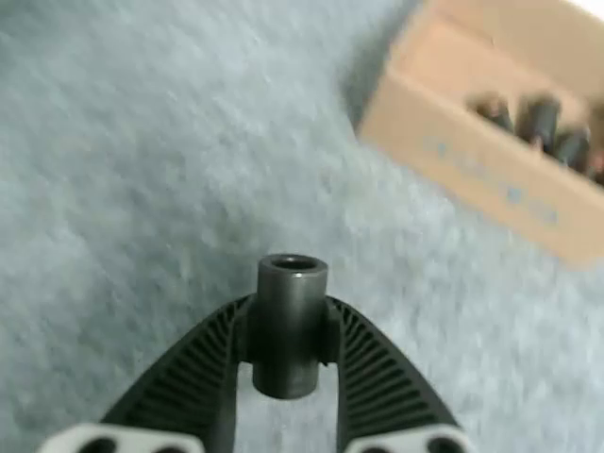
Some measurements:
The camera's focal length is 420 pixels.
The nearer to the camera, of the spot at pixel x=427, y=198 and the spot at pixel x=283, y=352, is the spot at pixel x=283, y=352.
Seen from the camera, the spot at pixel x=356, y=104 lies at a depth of 26.5 centimeters.
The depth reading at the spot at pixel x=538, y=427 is 19.7 centimeters.
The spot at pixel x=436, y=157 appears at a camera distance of 23.6 centimeters.
